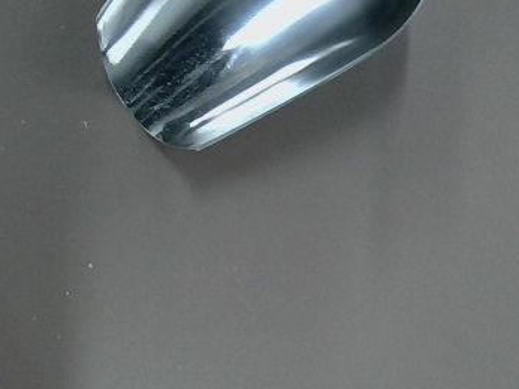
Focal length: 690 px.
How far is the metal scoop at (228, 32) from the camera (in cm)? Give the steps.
Actual size ≈ 12.0 cm
Endpoints: (99, 32), (394, 32)
Apparent size = 394 - 99 = 295 px
Depth = focal length * actual size / apparent size = 690 * 12.0 / 295 = 28.1 cm
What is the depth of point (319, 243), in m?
0.314
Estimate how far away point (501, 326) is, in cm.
31.9
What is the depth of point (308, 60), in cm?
28.5
